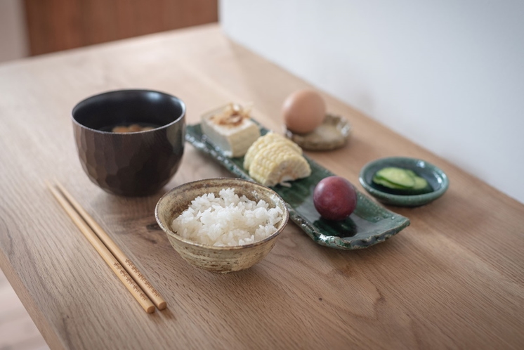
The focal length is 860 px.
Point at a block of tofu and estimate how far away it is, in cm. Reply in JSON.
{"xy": [230, 129], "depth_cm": 90.8}
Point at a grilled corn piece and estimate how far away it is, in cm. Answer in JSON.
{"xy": [278, 165], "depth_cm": 84.4}
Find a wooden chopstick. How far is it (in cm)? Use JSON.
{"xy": [105, 252], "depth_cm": 77.2}
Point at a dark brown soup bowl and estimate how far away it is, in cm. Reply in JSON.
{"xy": [130, 149], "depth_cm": 79.9}
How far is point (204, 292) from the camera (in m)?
0.737
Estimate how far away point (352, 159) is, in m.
0.936
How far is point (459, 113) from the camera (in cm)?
90.5
